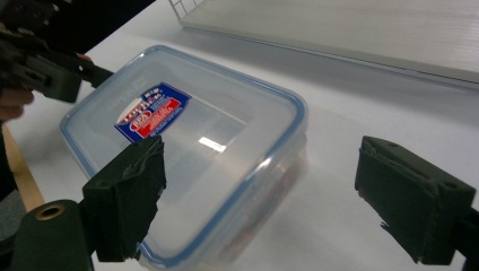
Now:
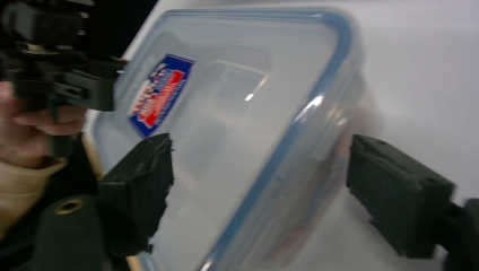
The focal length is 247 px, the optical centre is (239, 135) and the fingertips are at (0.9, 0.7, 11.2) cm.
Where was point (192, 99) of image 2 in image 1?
[185, 128]
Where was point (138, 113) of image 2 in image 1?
[130, 123]
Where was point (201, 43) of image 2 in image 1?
[196, 83]
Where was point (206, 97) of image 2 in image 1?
[198, 129]
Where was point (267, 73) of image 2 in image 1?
[247, 124]
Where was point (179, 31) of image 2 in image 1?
[173, 66]
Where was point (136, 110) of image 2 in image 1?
[127, 120]
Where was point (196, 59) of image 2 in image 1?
[191, 95]
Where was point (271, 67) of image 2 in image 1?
[251, 119]
